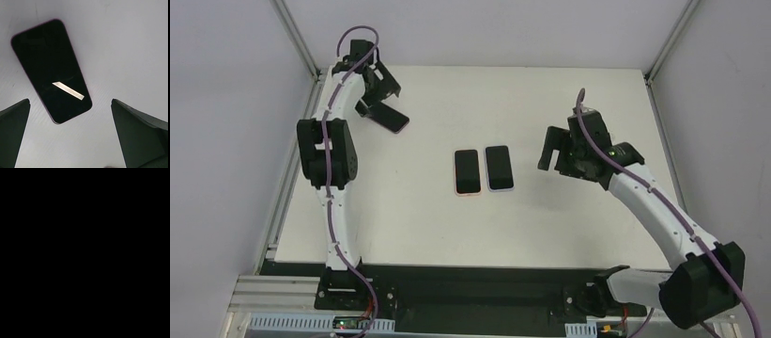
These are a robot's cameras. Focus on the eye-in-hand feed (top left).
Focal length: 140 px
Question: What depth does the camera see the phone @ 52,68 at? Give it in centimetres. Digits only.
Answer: 18.5

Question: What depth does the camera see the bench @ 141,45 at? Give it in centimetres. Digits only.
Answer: 21.7

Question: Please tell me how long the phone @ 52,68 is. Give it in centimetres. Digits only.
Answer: 14.4

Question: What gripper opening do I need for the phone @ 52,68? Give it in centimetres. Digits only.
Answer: 6.8

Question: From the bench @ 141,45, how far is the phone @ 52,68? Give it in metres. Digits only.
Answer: 0.146

